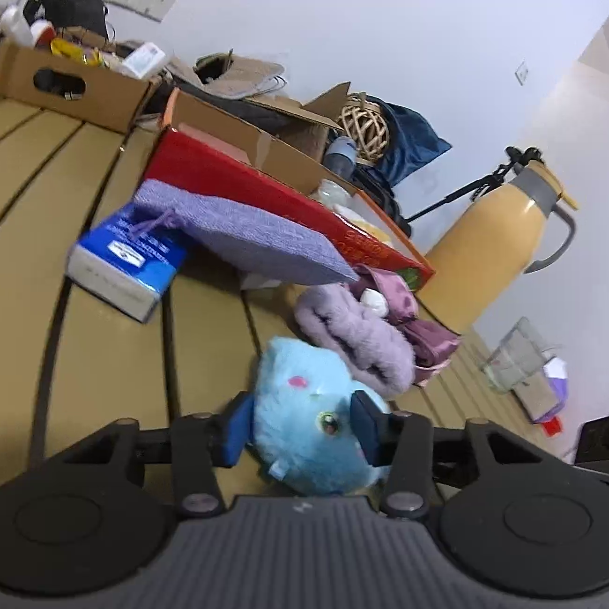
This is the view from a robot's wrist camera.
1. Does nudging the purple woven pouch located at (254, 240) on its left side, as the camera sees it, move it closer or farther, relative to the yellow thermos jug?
closer
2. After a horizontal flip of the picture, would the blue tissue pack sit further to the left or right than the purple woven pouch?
right
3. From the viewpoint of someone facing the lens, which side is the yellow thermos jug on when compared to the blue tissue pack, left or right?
left
